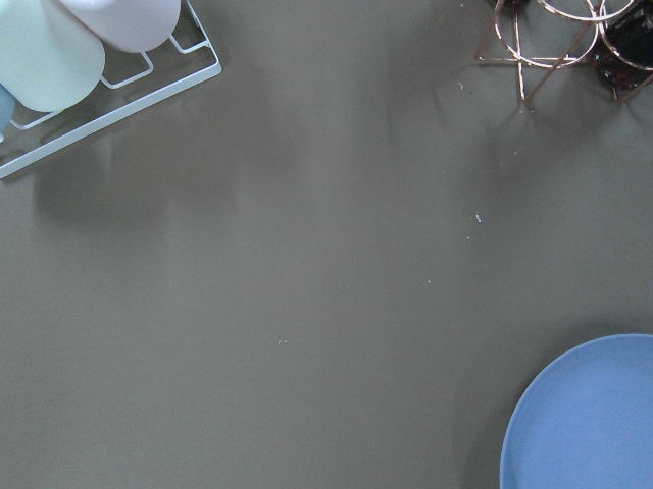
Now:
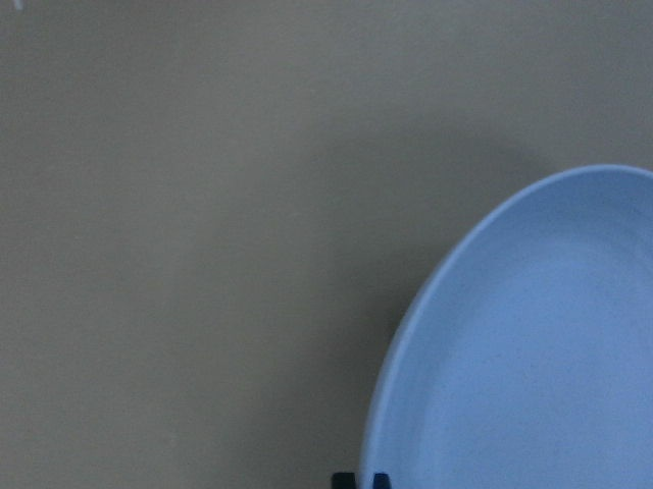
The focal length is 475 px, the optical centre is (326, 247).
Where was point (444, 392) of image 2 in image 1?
out of view
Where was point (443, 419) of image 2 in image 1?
out of view
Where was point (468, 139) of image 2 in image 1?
out of view
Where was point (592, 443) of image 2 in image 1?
out of view
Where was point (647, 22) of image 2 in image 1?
out of view
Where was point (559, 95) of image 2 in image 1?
out of view
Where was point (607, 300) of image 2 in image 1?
out of view
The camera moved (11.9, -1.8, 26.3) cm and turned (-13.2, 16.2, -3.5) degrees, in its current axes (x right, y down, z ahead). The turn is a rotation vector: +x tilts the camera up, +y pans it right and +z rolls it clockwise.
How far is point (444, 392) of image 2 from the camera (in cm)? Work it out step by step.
In image 1: out of view, so can't triangulate
Estimated depth: about 17.9 cm
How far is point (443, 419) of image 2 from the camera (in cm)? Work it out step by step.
In image 1: out of view, so can't triangulate
Estimated depth: about 17.9 cm
